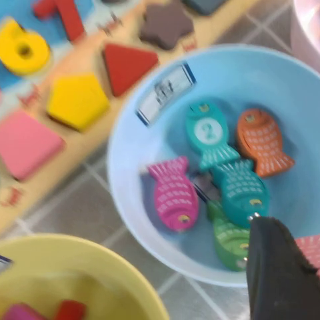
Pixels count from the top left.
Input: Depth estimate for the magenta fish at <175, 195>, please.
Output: I'd say 21.9 centimetres.
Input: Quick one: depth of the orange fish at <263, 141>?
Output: It's 22.7 centimetres away.
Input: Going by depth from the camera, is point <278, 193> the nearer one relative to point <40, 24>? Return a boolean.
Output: true
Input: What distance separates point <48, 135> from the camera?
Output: The camera is 23.8 centimetres from point <48, 135>.
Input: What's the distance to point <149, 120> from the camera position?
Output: About 22.8 centimetres.
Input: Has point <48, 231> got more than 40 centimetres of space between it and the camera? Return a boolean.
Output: false
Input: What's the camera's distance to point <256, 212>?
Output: The depth is 20.6 centimetres.
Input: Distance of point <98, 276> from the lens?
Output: Around 21.1 centimetres.
